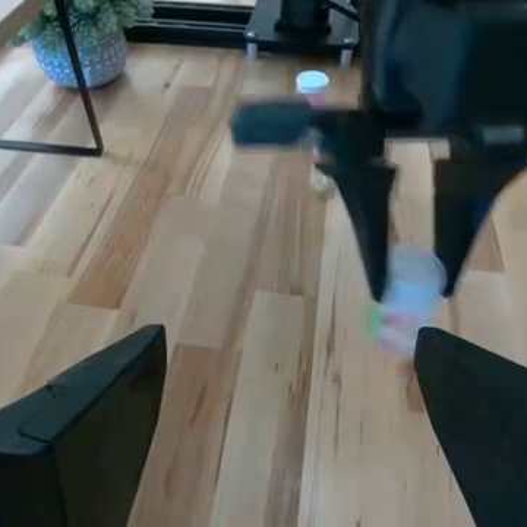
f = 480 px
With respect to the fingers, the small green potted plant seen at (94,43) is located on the left.
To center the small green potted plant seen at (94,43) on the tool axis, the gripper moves 16.9 cm left and 10.4 cm up.
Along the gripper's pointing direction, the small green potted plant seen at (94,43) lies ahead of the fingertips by 40.1 cm.
